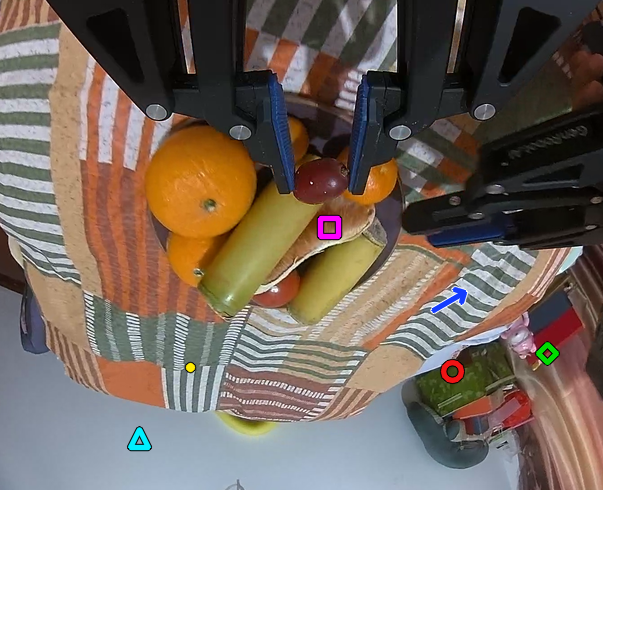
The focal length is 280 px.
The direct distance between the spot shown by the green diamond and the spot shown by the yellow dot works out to 111 cm.
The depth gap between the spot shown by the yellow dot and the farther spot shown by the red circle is 85 cm.
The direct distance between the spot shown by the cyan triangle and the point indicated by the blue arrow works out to 127 cm.
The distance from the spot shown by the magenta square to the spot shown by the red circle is 147 cm.
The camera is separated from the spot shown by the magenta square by 18 cm.
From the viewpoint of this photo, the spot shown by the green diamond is 65 cm away.
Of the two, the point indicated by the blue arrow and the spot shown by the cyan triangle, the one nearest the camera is the point indicated by the blue arrow.
